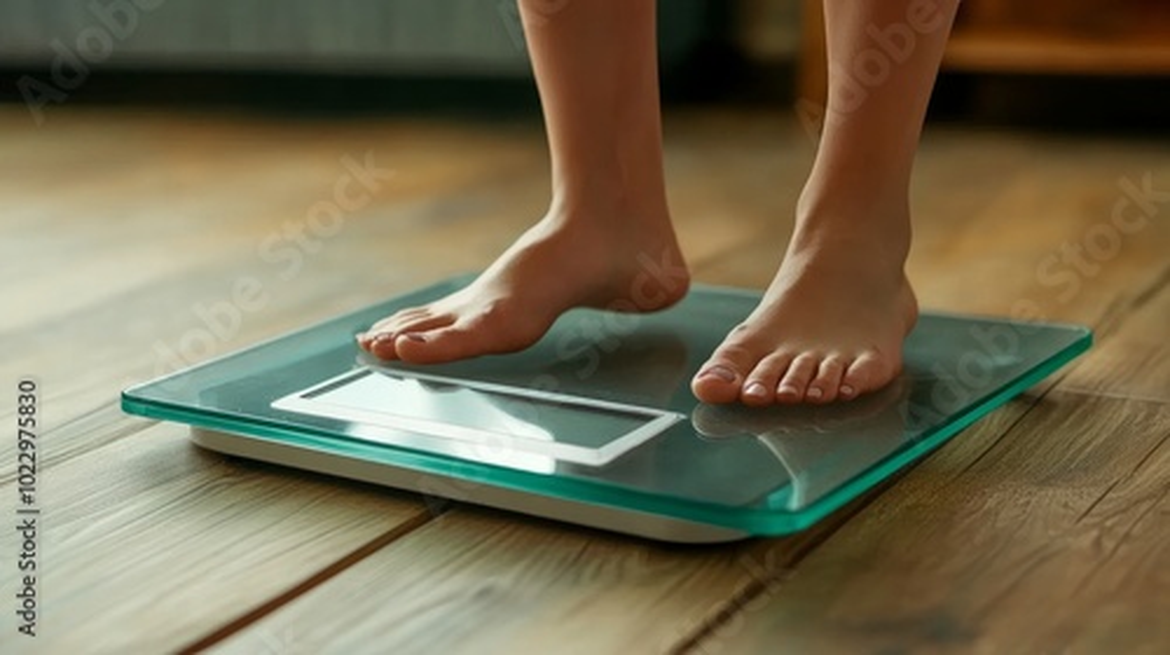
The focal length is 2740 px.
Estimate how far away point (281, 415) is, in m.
1.18
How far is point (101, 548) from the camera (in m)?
1.11
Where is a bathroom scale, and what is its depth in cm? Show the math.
Pixel: (600, 417)
Edges: (129, 410), (1084, 347)
Size in the image = sqrt((1084 - 129)^2 + (410 - 347)^2) = 957 px
Real size ≈ 41.0 cm
Depth = focal length * real size / size in the image = 2740 * 41.0 / 957 = 117.4 cm
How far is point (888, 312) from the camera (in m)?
1.25
